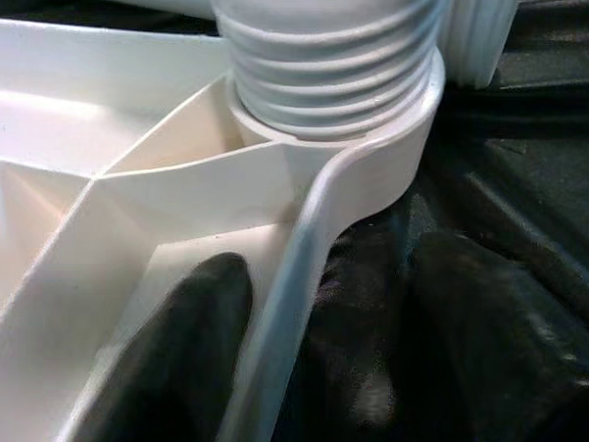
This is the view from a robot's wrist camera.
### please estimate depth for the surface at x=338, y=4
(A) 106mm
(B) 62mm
B

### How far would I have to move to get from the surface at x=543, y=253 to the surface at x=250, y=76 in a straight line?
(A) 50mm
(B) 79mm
B

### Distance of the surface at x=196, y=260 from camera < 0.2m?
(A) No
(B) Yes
B

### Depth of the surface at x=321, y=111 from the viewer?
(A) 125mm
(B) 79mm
B

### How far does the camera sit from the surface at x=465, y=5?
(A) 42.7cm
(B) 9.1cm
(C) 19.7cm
B

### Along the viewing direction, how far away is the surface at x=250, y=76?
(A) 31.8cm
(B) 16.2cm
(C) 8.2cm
C

